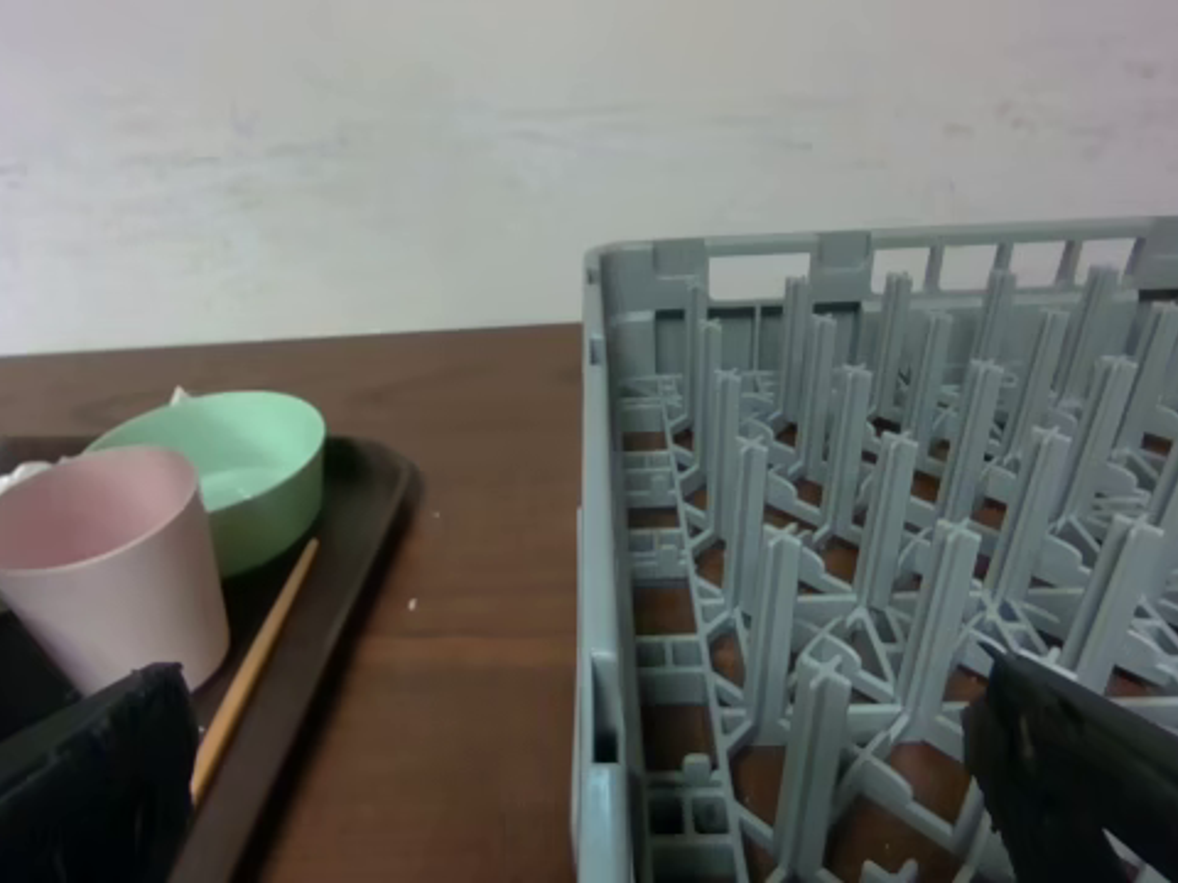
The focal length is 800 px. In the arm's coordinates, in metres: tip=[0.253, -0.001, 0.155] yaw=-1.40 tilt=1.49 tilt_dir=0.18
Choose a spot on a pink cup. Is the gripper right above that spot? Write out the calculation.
Pink cup: at (89, 577)
Spot straight below the gripper: below the picture
Gap right in the picture ≈ -0.162 m
Gap up in the picture ≈ 0.133 m
Picture right, in the arm's axes = (cos(yaw), sin(yaw)) = (cos(-1.40), sin(-1.40)) = (0.170, -0.985)
Picture up, in the arm's axes = (-sin(yaw), cos(yaw)) = (0.985, 0.170)
Move = gap right · picture right + gap up · picture up = -0.162 · (0.170, -0.985) + 0.133 · (0.985, 0.170) = (0.103, 0.182) m
New position = tip + move = (0.253, -0.001) + (0.103, 0.182) = (0.356, 0.181) m
Distance to move = √(0.103² + 0.182²) = 0.209 m
Lined up (within 0.02 m)? 0.209 ≥ 0.02, so no
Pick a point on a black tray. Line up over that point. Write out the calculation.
Black tray: at (371, 479)
Spot straight below the gripper: below the picture
Gap right in the picture ≈ -0.121 m
Gap up in the picture ≈ 0.300 m
Picture right, in the arm's axes = (cos(yaw), sin(yaw)) = (cos(-1.40), sin(-1.40)) = (0.170, -0.985)
Picture up, in the arm's axes = (-sin(yaw), cos(yaw)) = (0.985, 0.170)
Move = gap right · picture right + gap up · picture up = -0.121 · (0.170, -0.985) + 0.300 · (0.985, 0.170) = (0.275, 0.170) m
New position = tip + move = (0.253, -0.001) + (0.275, 0.170) = (0.528, 0.169) m
Distance to move = √(0.275² + 0.170²) = 0.323 m
Lined up to begin with (within 0.02 m)? 0.323 ≥ 0.02, so no
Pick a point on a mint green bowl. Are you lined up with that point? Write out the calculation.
Mint green bowl: at (246, 432)
Spot straight below the gripper: below the picture
Gap right in the picture ≈ -0.188 m
Gap up in the picture ≈ 0.314 m
Picture right, in the arm's axes = (cos(yaw), sin(yaw)) = (cos(-1.40), sin(-1.40)) = (0.170, -0.985)
Picture up, in the arm's axes = (-sin(yaw), cos(yaw)) = (0.985, 0.170)
Move = gap right · picture right + gap up · picture up = -0.188 · (0.170, -0.985) + 0.314 · (0.985, 0.170) = (0.277, 0.239) m
New position = tip + move = (0.253, -0.001) + (0.277, 0.239) = (0.530, 0.238) m
Distance to move = √(0.277² + 0.239²) = 0.366 m
Lined up (within 0.02 m)? 0.366 ≥ 0.02, so no
